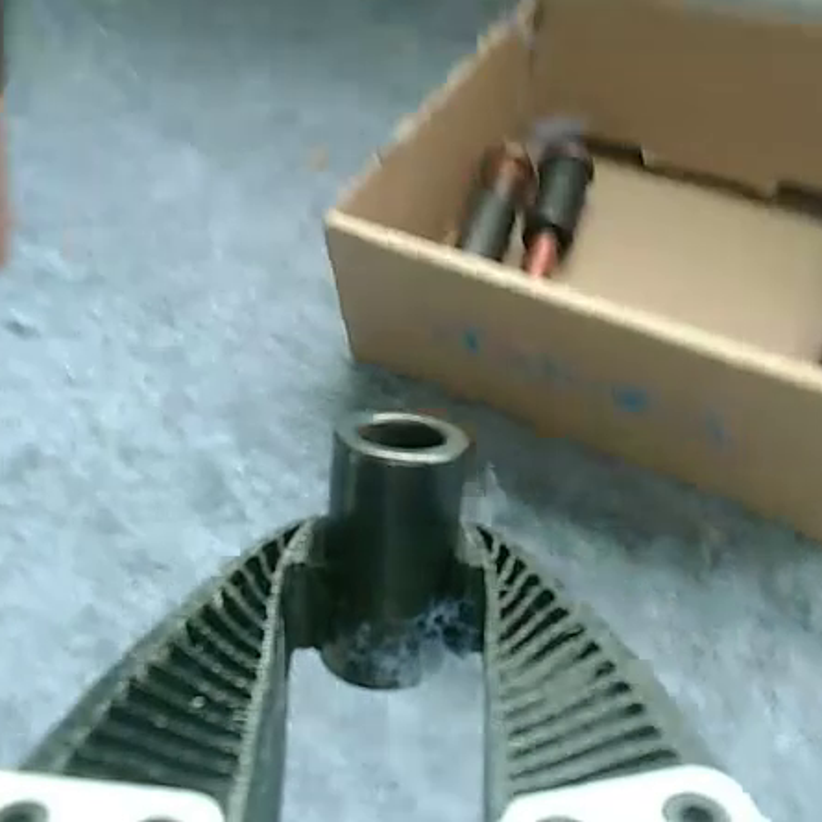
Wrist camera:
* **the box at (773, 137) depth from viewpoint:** 0.29 metres
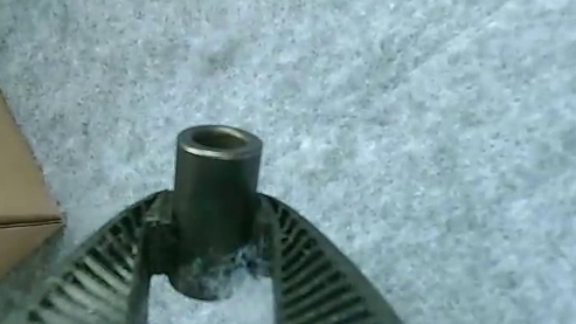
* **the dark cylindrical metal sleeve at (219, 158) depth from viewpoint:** 0.10 metres
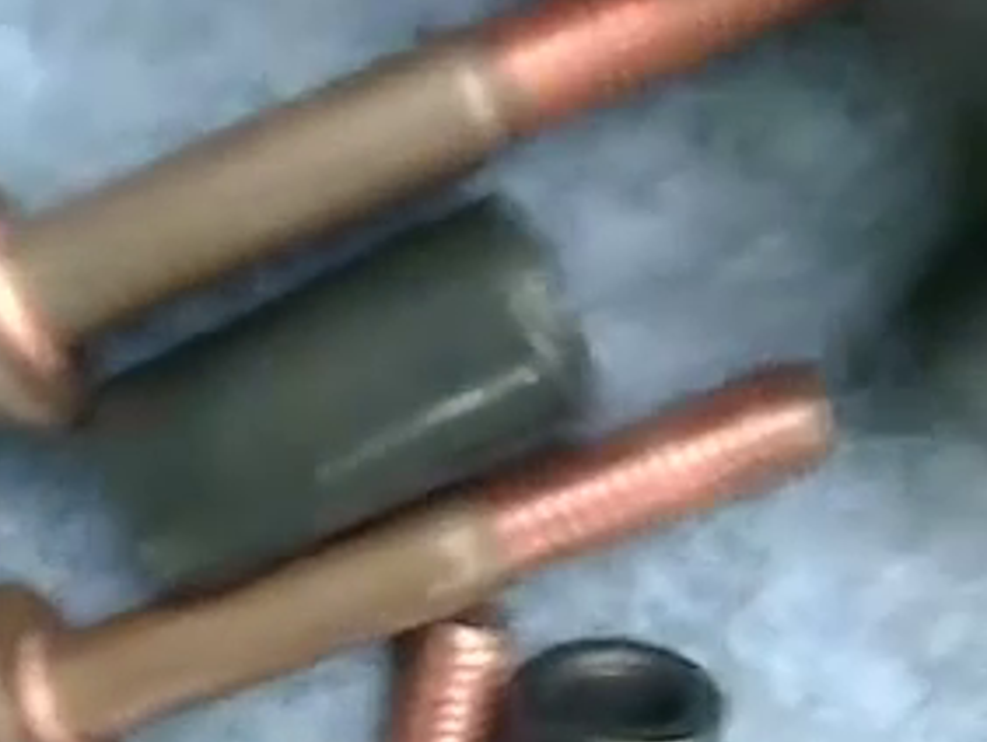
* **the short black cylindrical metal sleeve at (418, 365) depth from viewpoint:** 0.11 metres
